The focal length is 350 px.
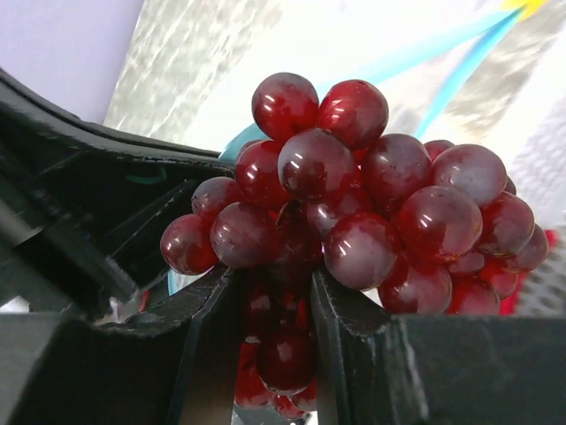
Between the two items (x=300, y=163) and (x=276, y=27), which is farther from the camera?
(x=276, y=27)

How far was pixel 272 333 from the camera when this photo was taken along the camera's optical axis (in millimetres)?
112

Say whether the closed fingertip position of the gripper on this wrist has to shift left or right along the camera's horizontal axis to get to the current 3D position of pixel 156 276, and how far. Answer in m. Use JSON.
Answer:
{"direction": "left", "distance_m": 0.054}

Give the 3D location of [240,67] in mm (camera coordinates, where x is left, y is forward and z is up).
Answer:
(61, 424, 175)

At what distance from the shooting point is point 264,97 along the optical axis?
10.9 centimetres

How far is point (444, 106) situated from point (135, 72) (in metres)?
0.496

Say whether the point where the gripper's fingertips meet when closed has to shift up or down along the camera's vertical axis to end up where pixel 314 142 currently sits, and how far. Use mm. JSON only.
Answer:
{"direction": "up", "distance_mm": 37}

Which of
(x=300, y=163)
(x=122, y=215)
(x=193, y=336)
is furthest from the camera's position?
(x=122, y=215)

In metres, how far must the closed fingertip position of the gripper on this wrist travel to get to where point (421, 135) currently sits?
0.202

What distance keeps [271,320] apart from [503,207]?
3.38 inches

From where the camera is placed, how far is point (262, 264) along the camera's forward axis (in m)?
0.113

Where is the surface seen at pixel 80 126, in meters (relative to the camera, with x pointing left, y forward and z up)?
(0.082, 0.135, 0.033)

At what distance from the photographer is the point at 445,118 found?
28.3 cm

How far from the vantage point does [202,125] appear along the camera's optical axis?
0.462 metres

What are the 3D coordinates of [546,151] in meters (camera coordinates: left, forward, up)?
(-0.181, 0.242, 0.041)

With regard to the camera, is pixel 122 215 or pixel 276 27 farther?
pixel 276 27

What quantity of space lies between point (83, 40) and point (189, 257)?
614mm

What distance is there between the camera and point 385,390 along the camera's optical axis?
0.035 m

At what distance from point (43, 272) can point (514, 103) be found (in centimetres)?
30.2

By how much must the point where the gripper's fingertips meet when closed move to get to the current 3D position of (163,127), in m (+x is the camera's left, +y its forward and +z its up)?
(0.183, 0.366, 0.143)

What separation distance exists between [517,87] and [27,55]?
0.648 metres

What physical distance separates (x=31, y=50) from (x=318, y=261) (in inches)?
24.83

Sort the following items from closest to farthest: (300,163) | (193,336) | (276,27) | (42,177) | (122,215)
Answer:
(193,336), (300,163), (42,177), (122,215), (276,27)

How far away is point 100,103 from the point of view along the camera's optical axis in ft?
2.062

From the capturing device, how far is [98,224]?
0.138 meters

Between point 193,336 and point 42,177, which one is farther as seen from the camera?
point 42,177

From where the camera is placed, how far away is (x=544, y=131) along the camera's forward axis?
0.799 ft
